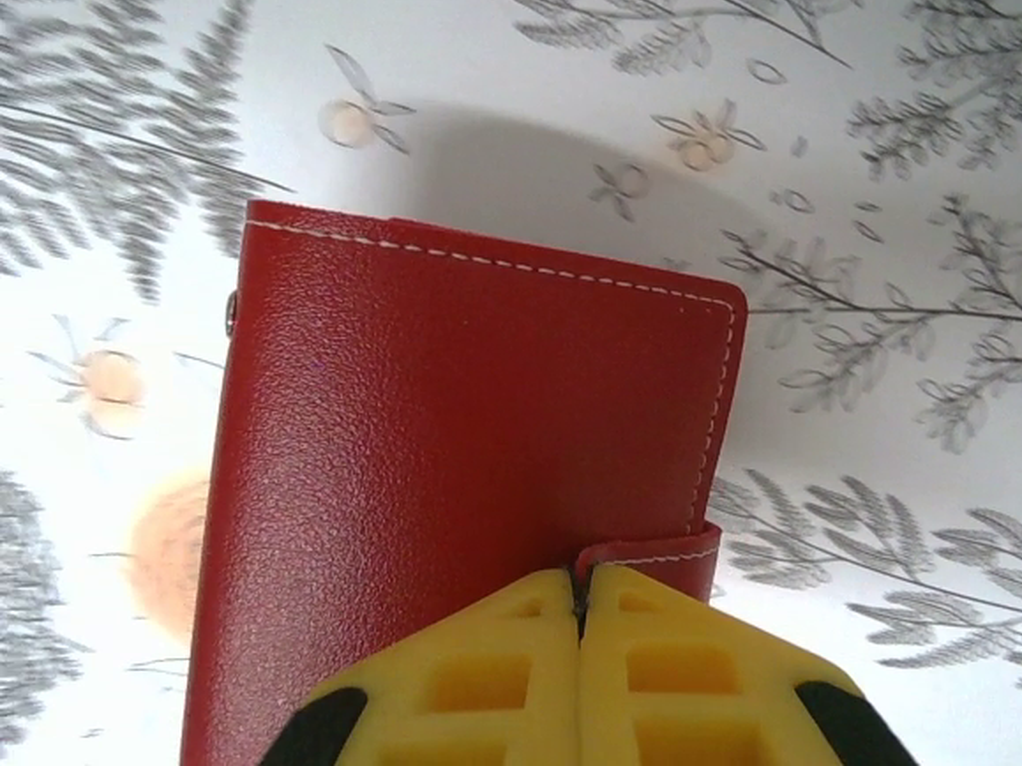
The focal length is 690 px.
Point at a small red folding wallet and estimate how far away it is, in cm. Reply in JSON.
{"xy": [461, 413], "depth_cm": 9.4}
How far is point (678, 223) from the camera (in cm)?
12.6
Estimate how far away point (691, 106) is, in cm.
12.3
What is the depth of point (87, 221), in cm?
12.8
